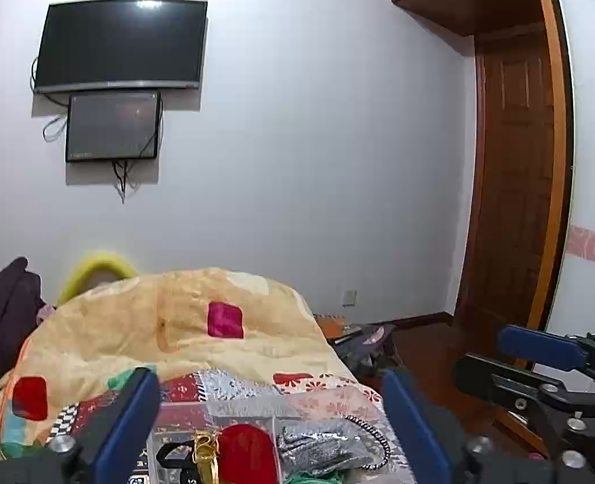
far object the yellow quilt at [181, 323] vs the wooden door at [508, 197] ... wooden door
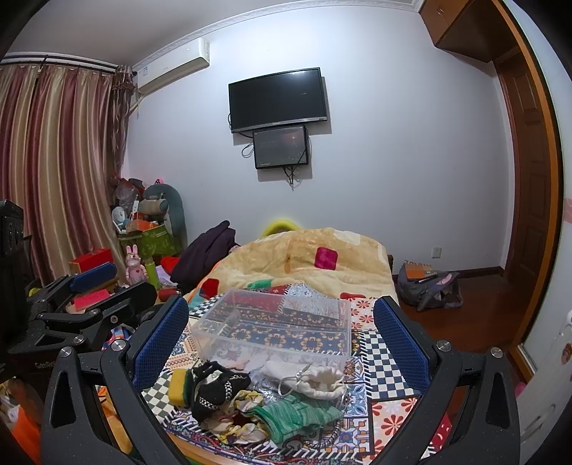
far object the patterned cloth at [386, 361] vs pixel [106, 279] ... patterned cloth at [386, 361]
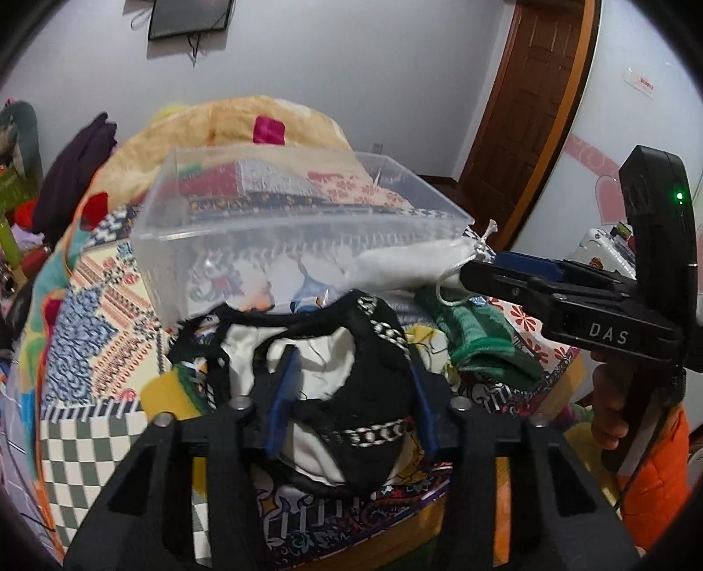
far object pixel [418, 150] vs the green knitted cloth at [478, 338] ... pixel [418, 150]
